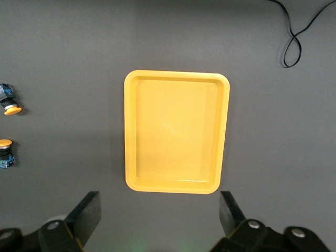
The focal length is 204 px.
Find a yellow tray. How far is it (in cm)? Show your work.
Position in the image: (175, 131)
Edges: (171, 192), (177, 72)
Size in pixels = √((177 − 171)² + (192 − 72)²) = 120 px
Actual size ≈ 33.2 cm
Depth = focal length × actual size ÷ size in pixels = 204 × 33.2 ÷ 120 = 56.4 cm
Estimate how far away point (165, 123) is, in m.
0.557
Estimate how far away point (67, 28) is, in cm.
50.9
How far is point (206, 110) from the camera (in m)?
0.546
